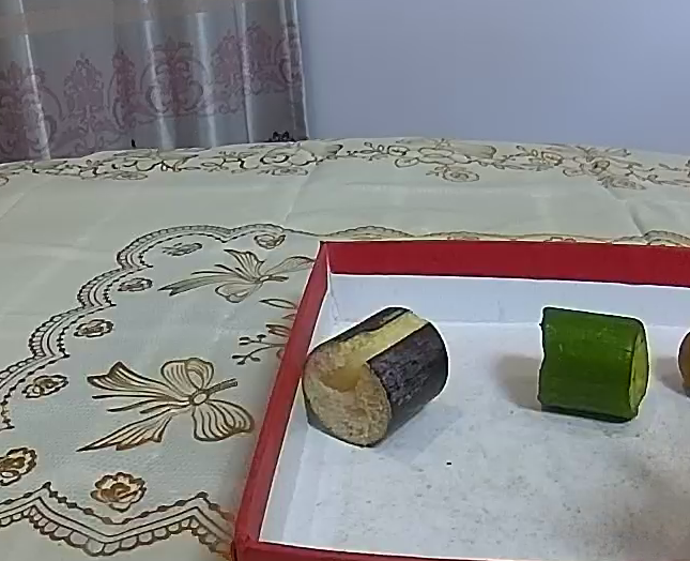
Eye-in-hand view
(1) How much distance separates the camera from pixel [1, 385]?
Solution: 295 millimeters
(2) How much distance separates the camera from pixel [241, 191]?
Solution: 533 millimeters
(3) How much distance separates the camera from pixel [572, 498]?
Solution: 218 millimeters
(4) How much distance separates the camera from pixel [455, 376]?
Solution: 283 millimeters
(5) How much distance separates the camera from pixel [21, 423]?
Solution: 267 millimeters
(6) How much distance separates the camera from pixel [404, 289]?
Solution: 325 millimeters
